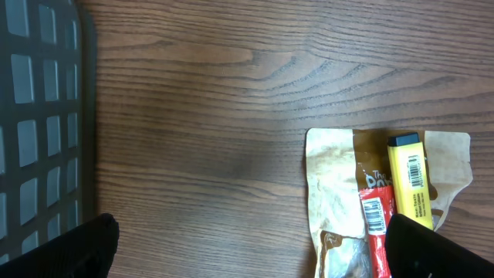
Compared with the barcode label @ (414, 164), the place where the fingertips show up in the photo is lower.
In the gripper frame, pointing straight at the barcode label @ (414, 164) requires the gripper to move down.
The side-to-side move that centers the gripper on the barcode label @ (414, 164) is 13.7 centimeters right.
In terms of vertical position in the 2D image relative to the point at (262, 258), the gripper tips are further up.
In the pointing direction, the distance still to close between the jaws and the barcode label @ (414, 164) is 10.3 centimeters.
